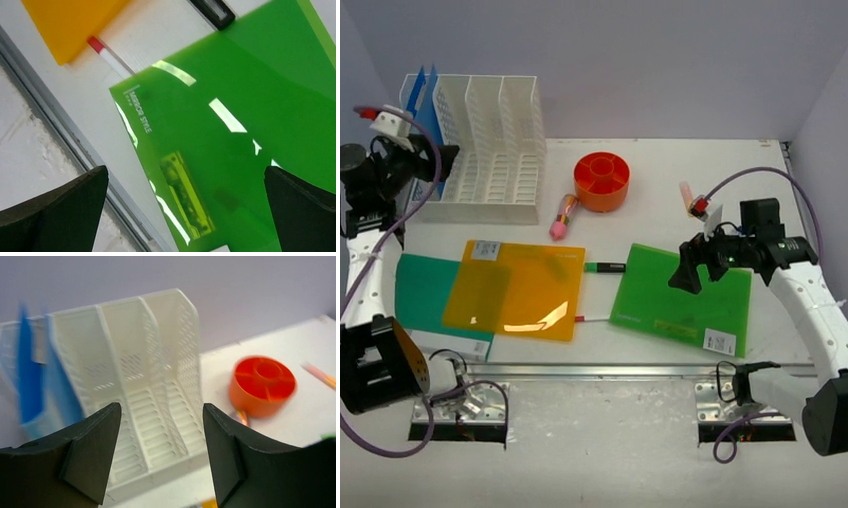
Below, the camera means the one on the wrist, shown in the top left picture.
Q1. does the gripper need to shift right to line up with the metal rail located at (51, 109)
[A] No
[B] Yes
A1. [A]

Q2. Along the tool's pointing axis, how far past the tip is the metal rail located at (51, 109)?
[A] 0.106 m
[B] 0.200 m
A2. [B]

